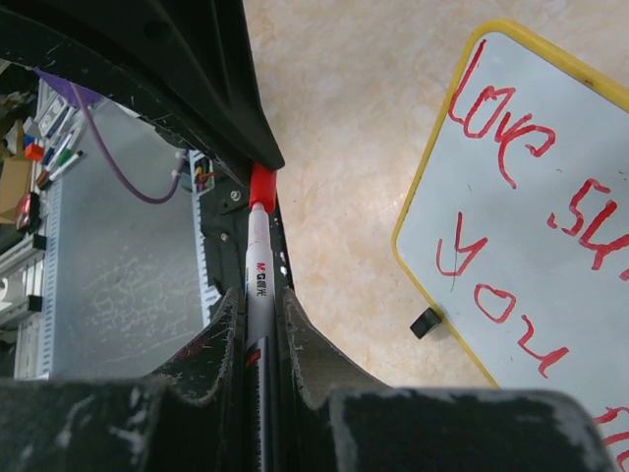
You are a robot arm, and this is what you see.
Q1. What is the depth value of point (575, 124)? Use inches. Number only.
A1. 8.3

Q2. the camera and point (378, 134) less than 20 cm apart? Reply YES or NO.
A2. NO

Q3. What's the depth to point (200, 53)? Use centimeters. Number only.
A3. 15.8

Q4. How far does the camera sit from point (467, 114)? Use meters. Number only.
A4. 0.265

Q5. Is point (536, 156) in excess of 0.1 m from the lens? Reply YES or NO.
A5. YES

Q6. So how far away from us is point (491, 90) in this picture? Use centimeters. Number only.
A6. 24.5

